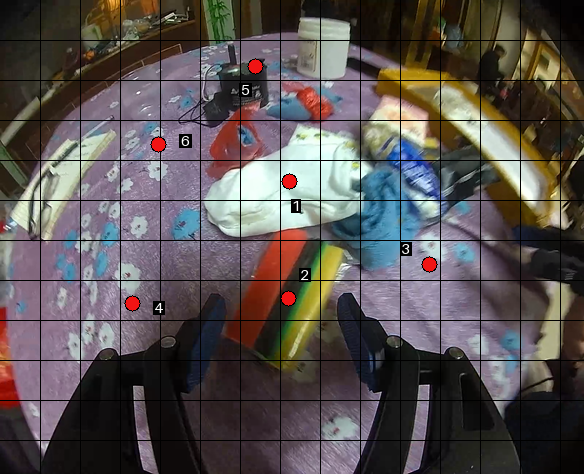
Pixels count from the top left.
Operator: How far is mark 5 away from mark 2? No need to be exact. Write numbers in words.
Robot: two hundred forty-eight millimetres
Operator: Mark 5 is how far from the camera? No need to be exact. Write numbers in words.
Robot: two hundred two millimetres
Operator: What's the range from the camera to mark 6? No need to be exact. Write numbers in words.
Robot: two hundred three millimetres
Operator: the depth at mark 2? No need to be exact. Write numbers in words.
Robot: one hundred nineteen millimetres
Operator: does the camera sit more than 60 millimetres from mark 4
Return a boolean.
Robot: true
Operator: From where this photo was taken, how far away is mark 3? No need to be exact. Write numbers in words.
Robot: one hundred forty-one millimetres
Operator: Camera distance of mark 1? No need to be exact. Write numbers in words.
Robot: one hundred thirty-eight millimetres
